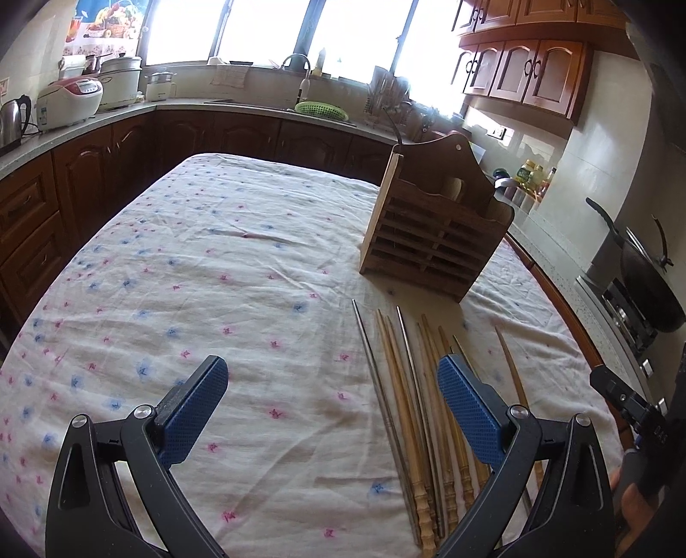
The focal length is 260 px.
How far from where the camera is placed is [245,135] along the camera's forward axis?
3.630 feet

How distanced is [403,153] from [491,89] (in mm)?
1352

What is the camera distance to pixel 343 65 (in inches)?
53.46

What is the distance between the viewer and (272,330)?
20.8 cm

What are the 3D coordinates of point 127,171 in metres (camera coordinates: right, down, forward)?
(-0.973, -0.529, 0.917)

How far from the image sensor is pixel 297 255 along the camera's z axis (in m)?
0.296

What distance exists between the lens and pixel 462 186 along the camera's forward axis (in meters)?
0.228

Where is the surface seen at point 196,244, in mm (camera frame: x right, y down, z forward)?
(-146, -41, 262)

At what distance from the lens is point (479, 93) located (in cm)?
103.9

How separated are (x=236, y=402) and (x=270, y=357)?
45 millimetres

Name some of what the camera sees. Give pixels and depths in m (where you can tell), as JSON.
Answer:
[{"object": "table", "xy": [193, 266], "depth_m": 0.235}, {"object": "rice cooker", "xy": [69, 101]}, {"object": "wooden slatted utensil holder", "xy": [433, 232], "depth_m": 0.262}, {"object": "green basket", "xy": [322, 110], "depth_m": 1.142}, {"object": "stove", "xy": [627, 319]}]

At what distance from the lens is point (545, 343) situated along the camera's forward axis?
292mm

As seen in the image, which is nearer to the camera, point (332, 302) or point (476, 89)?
point (332, 302)

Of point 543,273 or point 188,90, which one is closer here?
point 543,273

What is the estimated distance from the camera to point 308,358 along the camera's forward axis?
0.196 m

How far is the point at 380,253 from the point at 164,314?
0.224 m

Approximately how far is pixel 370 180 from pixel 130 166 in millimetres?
1235

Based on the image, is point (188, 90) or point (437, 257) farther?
point (188, 90)
